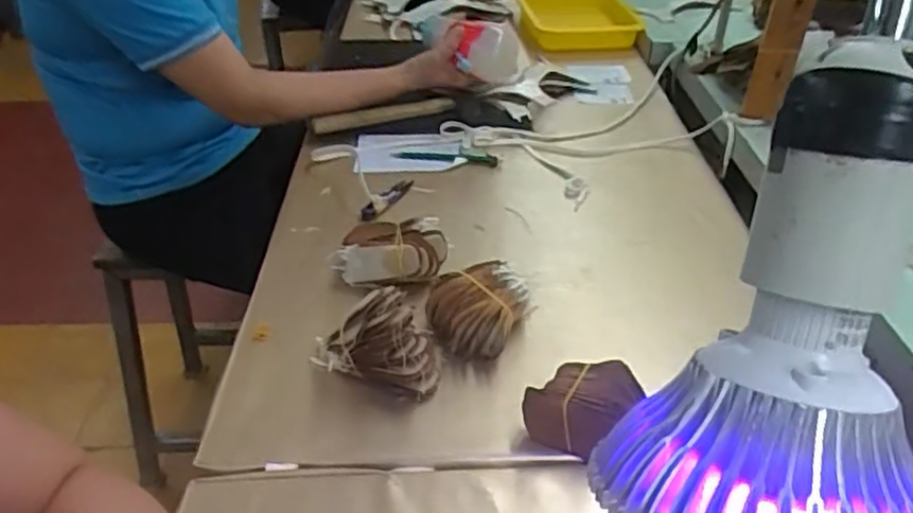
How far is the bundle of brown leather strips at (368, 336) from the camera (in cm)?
58.3
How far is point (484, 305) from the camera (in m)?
0.61
